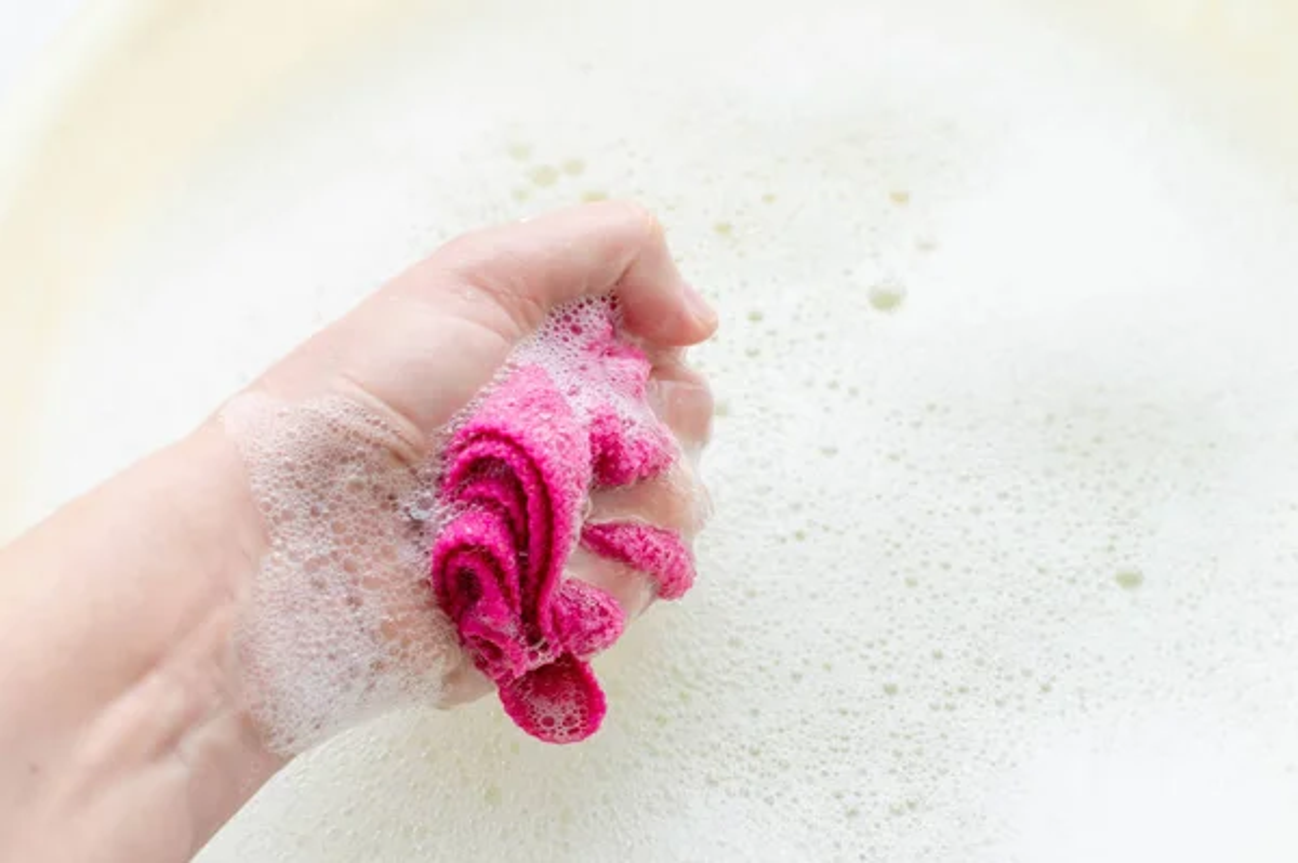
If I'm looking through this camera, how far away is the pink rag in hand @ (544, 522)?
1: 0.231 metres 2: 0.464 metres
2: 0.464 metres
